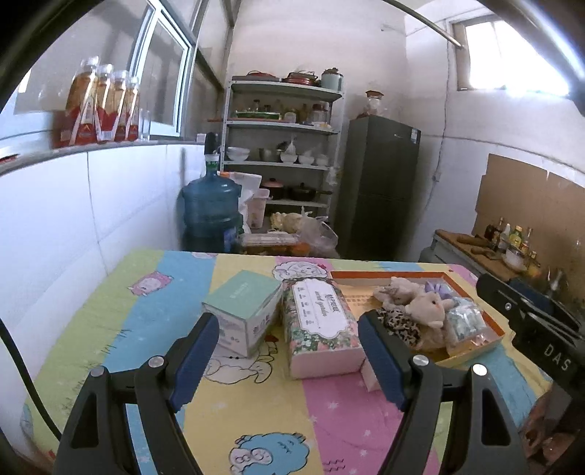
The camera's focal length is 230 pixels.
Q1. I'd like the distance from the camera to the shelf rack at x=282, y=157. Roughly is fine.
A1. 1815 mm

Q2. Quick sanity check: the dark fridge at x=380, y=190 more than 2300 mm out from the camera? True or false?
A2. False

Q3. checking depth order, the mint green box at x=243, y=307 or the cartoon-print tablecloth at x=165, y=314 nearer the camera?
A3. The mint green box

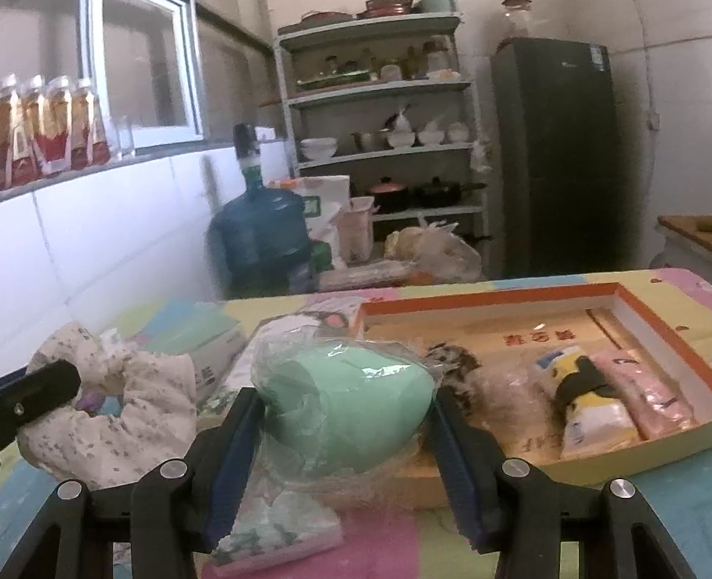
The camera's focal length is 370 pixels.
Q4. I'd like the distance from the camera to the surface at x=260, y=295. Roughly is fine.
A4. 1060 mm

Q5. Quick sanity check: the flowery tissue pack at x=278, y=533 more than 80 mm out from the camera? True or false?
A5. True

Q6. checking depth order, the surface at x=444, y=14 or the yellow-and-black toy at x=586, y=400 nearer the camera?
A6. The yellow-and-black toy at x=586, y=400

